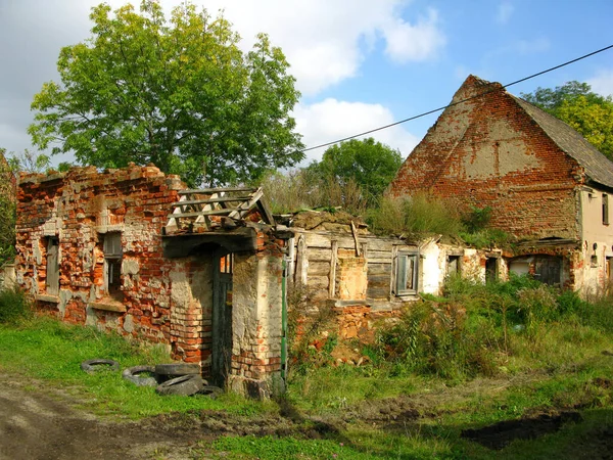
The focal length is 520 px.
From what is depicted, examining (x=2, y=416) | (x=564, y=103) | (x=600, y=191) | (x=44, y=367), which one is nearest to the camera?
(x=2, y=416)

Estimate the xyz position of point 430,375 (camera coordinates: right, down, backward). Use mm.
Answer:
(2374, 2784, -10008)

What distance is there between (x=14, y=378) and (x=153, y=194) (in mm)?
3711

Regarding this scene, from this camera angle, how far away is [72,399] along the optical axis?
7293mm

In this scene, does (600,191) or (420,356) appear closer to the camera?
(420,356)

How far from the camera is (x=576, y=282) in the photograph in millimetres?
17188

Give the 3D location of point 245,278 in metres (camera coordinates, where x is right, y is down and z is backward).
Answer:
(-0.91, 0.72, -7.80)

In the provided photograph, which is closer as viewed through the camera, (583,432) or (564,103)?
(583,432)

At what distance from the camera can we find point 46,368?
876 cm

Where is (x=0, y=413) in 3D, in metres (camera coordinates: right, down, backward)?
(-3.83, 2.30, -6.55)

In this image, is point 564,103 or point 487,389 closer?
point 487,389

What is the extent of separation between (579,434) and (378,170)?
33.2m

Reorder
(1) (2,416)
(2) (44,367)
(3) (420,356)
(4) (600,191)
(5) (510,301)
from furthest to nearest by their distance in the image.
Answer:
1. (4) (600,191)
2. (5) (510,301)
3. (3) (420,356)
4. (2) (44,367)
5. (1) (2,416)

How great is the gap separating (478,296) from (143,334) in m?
9.75

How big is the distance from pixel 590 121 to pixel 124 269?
2820cm

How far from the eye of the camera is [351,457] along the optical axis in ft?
18.1

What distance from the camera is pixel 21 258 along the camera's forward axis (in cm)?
1337

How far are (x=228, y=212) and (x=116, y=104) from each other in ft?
43.9

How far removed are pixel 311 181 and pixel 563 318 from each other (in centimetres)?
1153

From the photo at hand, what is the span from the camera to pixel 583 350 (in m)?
12.1

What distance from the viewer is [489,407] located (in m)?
8.16

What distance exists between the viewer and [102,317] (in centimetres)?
1073

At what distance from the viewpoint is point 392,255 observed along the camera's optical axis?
14586 millimetres
